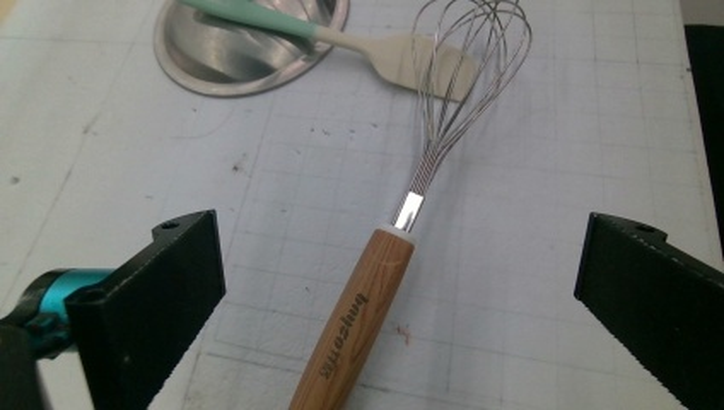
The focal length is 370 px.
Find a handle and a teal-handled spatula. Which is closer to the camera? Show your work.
Handle: at (356, 320), depth: about 16.6 cm
Teal-handled spatula: at (388, 52), depth: about 23.4 cm
Compare the depths: 16.6 < 23.4
Answer: handle
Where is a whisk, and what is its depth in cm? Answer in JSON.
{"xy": [484, 26], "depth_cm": 24.5}
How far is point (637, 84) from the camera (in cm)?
21.6
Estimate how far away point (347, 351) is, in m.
0.164
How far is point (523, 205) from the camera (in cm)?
19.8
